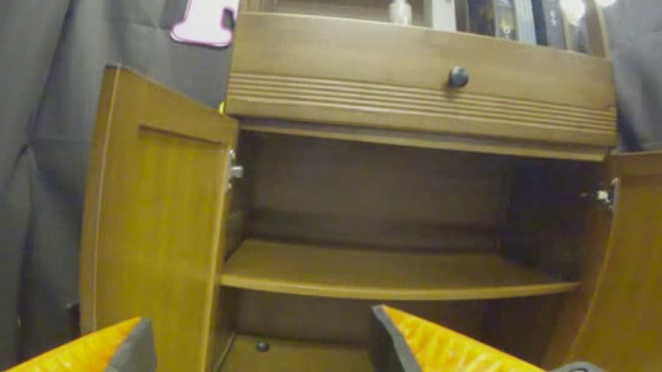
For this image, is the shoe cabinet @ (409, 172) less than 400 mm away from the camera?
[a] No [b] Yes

a

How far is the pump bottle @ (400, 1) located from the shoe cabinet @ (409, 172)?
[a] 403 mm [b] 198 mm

a

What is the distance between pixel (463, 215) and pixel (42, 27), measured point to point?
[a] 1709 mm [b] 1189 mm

b

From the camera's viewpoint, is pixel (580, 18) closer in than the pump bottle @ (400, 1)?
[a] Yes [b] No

a

